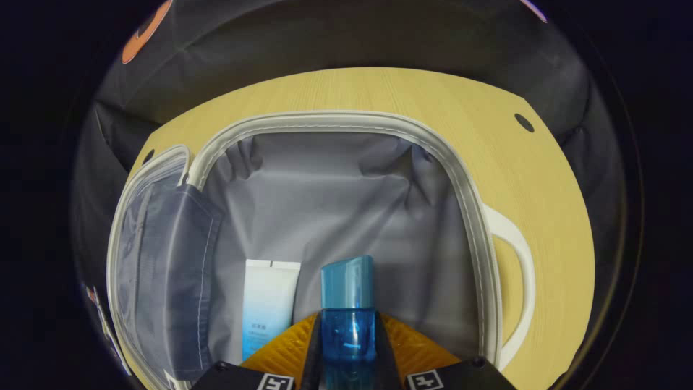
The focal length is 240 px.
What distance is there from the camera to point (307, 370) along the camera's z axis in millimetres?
68

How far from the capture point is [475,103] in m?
0.371

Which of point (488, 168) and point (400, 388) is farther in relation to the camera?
point (488, 168)

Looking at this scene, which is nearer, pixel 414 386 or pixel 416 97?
pixel 414 386

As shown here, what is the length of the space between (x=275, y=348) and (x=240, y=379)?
3.5cm

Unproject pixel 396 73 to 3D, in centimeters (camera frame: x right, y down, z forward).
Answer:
(10.1, -28.8, 42.4)

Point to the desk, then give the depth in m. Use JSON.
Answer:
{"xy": [534, 187], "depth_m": 0.269}

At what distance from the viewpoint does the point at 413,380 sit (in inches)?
2.11

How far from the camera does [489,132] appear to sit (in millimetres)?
328

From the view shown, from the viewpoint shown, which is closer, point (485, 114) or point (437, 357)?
point (437, 357)

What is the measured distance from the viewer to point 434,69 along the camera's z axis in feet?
1.565

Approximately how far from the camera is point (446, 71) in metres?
0.476

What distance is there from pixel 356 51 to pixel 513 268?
21.41 inches

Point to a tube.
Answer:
(265,303)

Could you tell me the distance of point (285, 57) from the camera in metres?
0.453

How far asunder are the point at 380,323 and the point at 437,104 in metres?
0.384

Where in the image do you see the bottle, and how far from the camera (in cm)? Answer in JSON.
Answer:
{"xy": [347, 339], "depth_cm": 10.6}

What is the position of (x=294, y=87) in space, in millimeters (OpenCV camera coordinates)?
(-95, -236, 407)

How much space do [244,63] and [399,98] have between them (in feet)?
1.240

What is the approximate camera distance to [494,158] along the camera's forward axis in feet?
0.973
